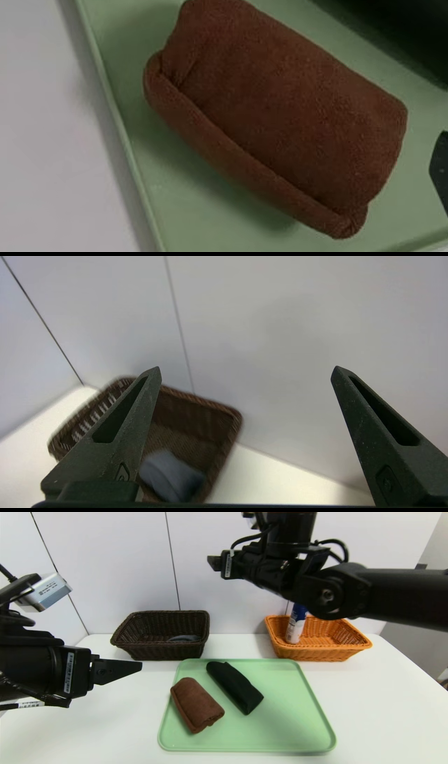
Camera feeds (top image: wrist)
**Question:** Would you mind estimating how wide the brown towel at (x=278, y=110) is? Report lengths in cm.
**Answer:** 7 centimetres

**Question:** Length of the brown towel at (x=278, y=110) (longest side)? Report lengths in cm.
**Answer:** 11 centimetres

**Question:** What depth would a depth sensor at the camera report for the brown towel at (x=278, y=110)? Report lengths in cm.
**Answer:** 29 centimetres

